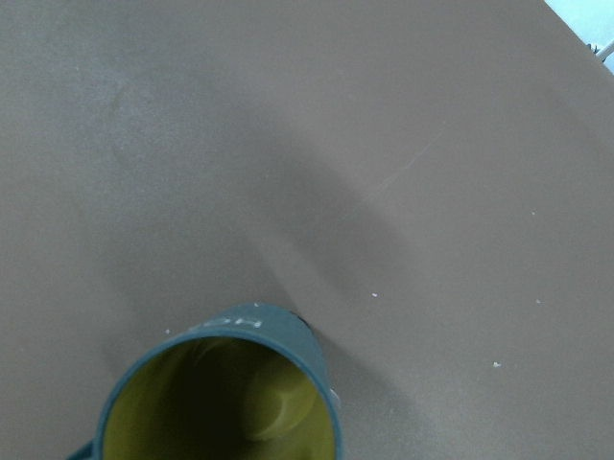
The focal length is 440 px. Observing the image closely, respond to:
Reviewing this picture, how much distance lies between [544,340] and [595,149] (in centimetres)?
11.1

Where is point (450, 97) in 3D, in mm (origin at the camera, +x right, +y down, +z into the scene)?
(80, -74, 251)

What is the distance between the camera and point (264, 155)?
250 millimetres

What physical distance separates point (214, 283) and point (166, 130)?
0.091m

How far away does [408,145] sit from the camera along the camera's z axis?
25.0cm

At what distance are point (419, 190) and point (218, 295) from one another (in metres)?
0.127

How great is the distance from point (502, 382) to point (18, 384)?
10.56 inches

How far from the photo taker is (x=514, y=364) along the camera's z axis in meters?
0.245

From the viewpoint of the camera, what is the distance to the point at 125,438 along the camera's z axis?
16.4cm

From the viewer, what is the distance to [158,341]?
0.247 meters

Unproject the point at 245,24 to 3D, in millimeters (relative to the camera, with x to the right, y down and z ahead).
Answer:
(-36, -117, 253)

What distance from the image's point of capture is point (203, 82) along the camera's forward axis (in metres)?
0.252

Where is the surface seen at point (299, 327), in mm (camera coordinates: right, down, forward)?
(-4, 50, 225)

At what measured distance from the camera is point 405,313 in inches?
9.70

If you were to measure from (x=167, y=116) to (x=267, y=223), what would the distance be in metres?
0.083

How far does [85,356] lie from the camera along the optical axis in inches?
9.71

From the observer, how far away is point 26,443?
0.802 ft

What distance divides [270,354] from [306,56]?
0.554 ft
